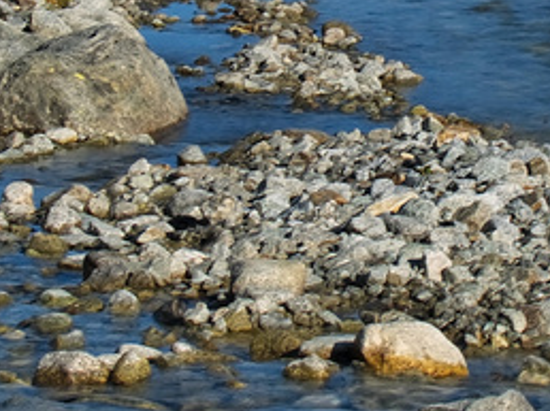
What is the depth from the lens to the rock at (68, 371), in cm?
749.6
